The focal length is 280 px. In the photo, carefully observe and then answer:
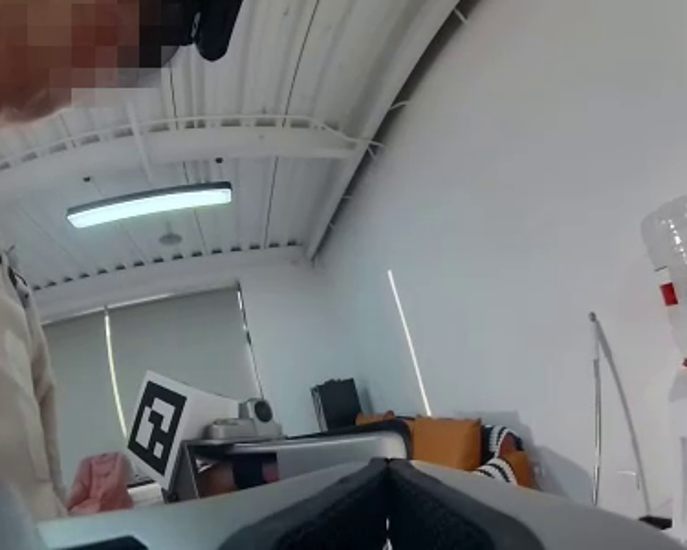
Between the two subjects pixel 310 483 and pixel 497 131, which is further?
pixel 497 131

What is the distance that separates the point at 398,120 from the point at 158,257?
2.973 metres

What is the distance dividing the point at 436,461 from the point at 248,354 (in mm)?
2648

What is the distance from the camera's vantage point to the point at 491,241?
48.45 inches

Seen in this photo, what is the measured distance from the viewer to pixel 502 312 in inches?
46.53

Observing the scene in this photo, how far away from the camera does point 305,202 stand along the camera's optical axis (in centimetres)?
296.8

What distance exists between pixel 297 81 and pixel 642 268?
6.746ft

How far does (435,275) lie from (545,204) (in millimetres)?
809

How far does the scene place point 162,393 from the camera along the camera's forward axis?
0.165 metres

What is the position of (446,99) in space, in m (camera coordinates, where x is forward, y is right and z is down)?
(1.415, 0.544, -1.019)

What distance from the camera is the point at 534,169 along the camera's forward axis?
3.229 ft

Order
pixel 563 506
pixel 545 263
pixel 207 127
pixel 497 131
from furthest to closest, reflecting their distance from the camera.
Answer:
pixel 207 127
pixel 497 131
pixel 545 263
pixel 563 506

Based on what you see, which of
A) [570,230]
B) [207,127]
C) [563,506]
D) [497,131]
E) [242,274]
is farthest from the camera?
[242,274]

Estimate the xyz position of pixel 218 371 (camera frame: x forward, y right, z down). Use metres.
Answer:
(3.078, -1.510, 1.093)

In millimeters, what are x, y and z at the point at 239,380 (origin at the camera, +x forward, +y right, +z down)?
(3084, -1272, 1209)

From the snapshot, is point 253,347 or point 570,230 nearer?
point 570,230

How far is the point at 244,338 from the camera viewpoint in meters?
3.311

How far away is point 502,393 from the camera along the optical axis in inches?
46.47

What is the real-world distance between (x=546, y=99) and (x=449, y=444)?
1.643 metres

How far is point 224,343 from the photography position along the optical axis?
3.231 m

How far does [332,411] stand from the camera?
248.7 centimetres

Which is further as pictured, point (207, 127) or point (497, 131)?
point (207, 127)

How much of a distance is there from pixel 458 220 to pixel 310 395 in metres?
2.514
